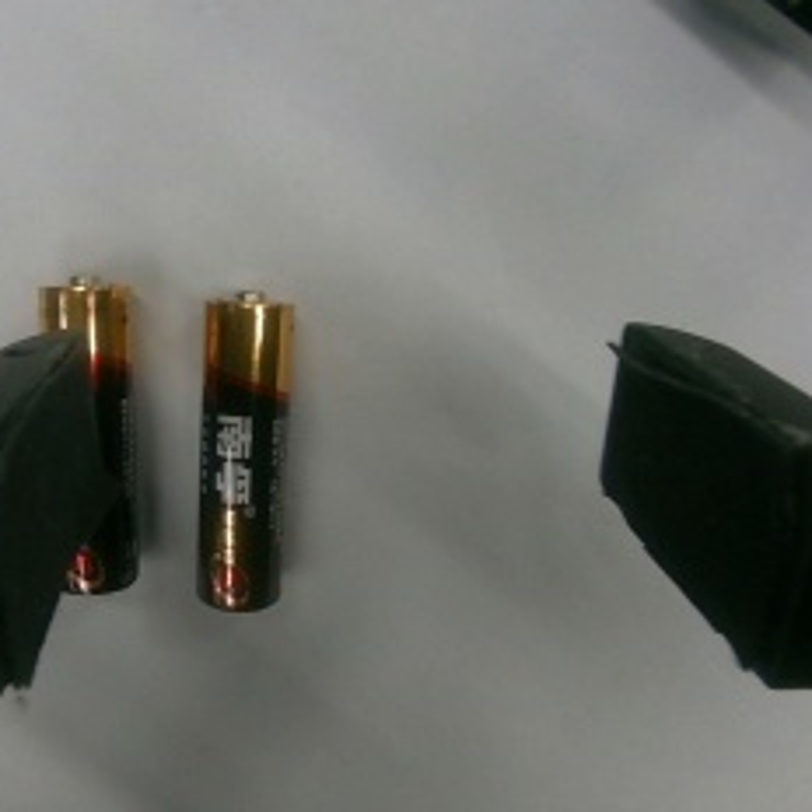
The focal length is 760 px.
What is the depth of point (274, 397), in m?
0.116
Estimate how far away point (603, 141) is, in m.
0.121
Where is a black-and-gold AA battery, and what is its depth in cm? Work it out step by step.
Pixel: (250, 323)
Endpoints: (234, 611), (251, 293)
Apparent size = √((251 - 234)² + (611 - 293)²) = 318 px
Physical size ≈ 5.1 cm
Depth = focal length × physical size / apparent size = 760 × 5.1 / 318 = 12.2 cm
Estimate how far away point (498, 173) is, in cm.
12.2
